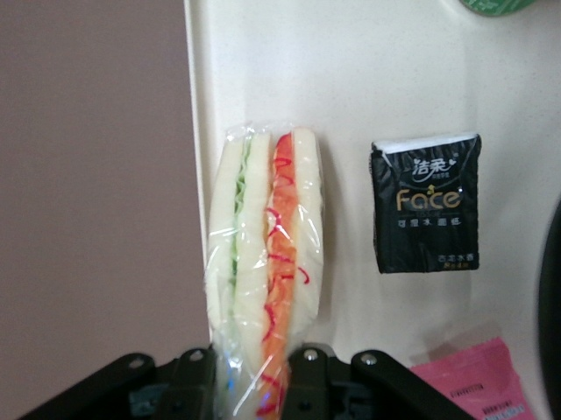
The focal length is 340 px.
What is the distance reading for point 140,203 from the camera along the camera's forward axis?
0.237 m

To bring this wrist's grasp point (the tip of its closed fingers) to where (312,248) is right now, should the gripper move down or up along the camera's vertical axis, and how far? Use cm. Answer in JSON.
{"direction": "up", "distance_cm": 3.8}

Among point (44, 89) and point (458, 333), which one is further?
point (44, 89)

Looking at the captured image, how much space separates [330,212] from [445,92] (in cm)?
9.4

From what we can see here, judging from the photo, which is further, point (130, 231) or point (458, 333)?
point (130, 231)

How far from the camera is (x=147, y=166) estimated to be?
231 millimetres

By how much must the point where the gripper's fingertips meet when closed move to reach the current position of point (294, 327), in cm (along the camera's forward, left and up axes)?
(-3.0, -1.3, 1.0)

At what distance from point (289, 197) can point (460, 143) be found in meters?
0.089

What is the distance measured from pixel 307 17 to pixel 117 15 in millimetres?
123

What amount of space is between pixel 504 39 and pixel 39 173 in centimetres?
31.3

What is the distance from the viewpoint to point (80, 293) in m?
0.262

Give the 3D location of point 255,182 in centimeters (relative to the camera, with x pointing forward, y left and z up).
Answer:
(15.3, 1.3, 1.3)

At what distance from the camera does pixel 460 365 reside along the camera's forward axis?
7.83 inches

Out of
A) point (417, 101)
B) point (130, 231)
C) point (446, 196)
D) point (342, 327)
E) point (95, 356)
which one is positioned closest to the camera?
point (446, 196)

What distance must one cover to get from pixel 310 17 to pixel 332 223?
0.121m

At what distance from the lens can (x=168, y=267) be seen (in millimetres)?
243

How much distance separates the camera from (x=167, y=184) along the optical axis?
0.231 metres

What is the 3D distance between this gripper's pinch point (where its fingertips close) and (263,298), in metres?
0.034

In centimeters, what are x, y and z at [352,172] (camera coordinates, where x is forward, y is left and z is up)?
(20.3, -4.1, 2.3)

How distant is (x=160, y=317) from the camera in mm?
252

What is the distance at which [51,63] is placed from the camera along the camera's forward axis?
0.753ft

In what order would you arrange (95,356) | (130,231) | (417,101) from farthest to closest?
(95,356)
(130,231)
(417,101)

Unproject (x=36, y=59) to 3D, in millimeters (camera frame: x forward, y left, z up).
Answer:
(231, 171, 105)

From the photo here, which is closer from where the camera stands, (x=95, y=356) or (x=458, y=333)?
(x=458, y=333)

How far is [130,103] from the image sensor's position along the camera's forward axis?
0.737 ft

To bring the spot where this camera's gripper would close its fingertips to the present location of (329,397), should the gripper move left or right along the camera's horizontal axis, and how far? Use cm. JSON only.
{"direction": "right", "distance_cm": 2.1}

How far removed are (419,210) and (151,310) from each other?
202 millimetres
